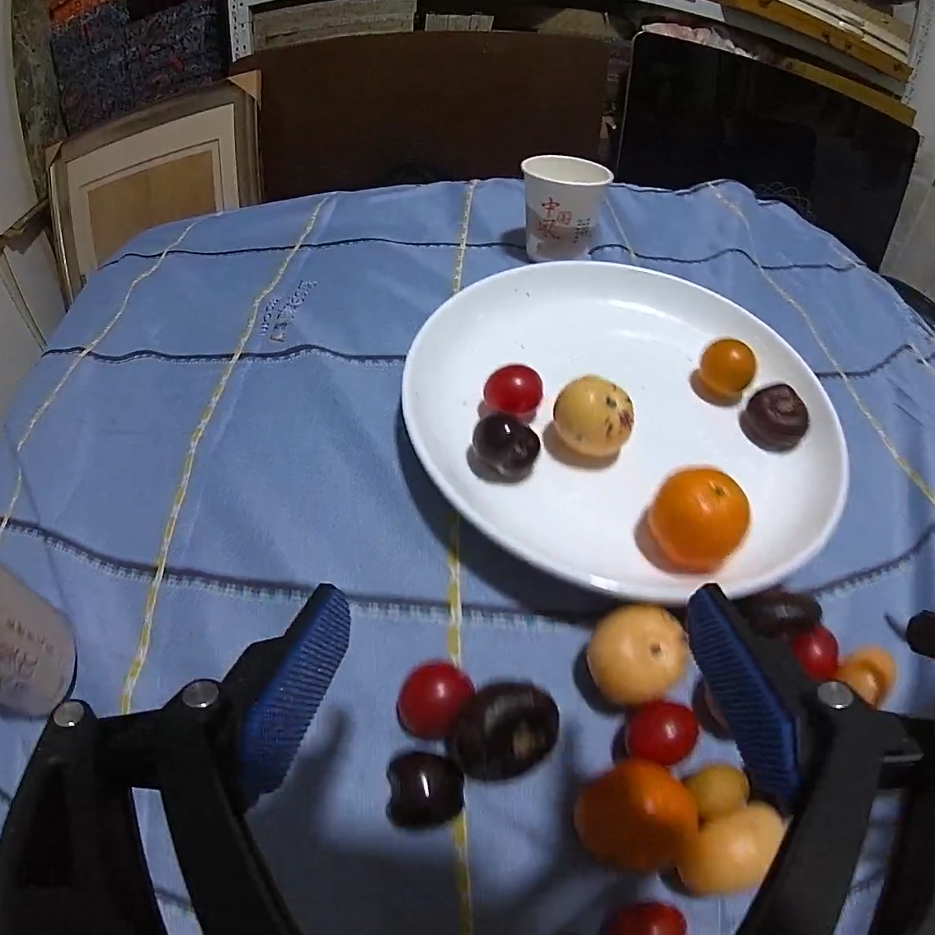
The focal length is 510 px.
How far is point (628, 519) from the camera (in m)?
0.247
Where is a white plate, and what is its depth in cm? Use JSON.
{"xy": [636, 327], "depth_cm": 34.5}
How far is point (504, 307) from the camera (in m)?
0.328
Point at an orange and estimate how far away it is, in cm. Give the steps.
Pixel: (700, 506)
Opposite edges: (663, 554), (732, 479)
Span in pixels = sqrt((732 - 663)^2 + (554 - 479)^2) = 102 px
Real span: about 4.5 cm
Depth = focal length * real span / span in pixels = 510 * 4.5 / 102 = 22.5 cm
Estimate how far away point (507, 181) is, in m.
0.511
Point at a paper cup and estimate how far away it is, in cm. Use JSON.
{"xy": [563, 190], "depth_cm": 34.2}
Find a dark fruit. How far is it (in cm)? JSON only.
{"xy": [508, 725], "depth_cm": 16.0}
